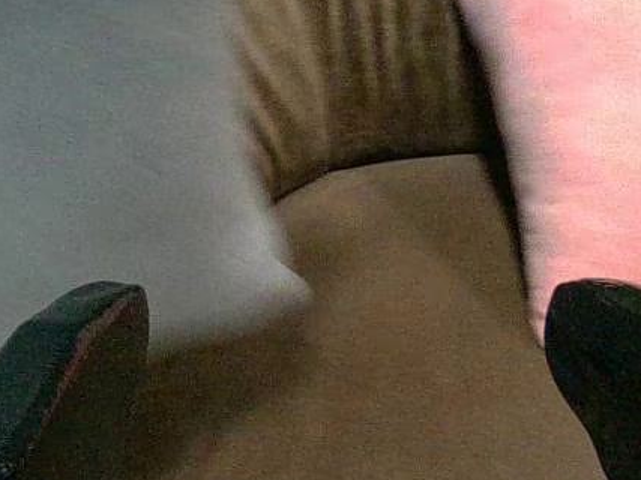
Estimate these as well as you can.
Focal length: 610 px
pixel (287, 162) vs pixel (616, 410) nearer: Pixel (616, 410).
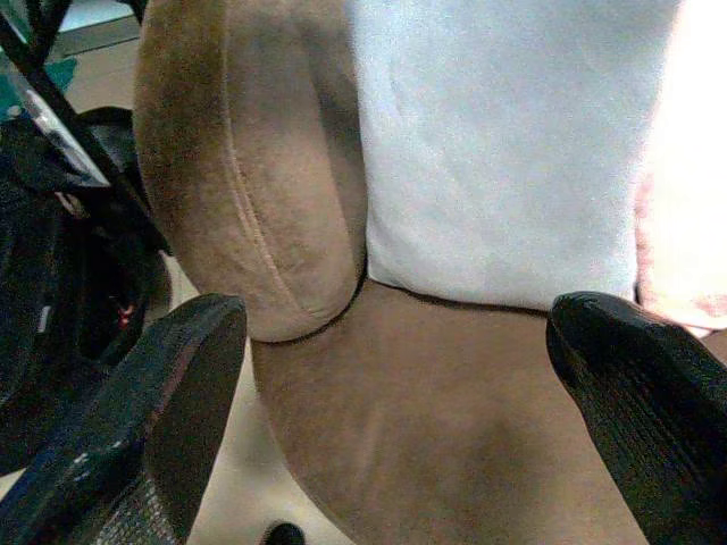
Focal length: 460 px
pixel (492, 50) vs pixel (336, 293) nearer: Pixel (492, 50).
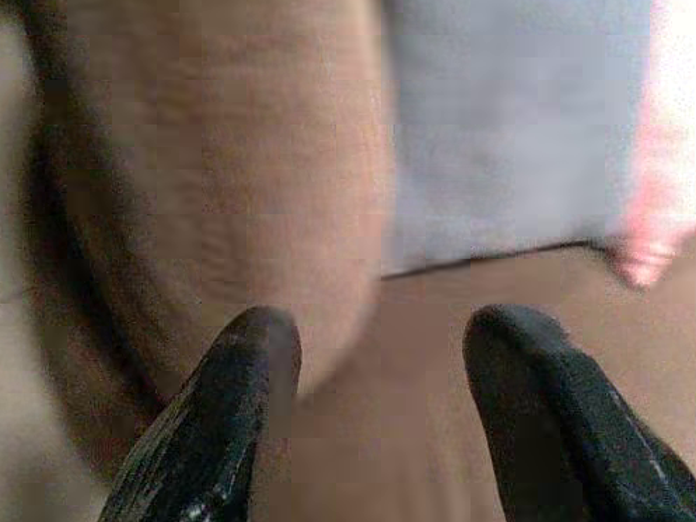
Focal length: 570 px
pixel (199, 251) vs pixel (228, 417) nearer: Pixel (228, 417).
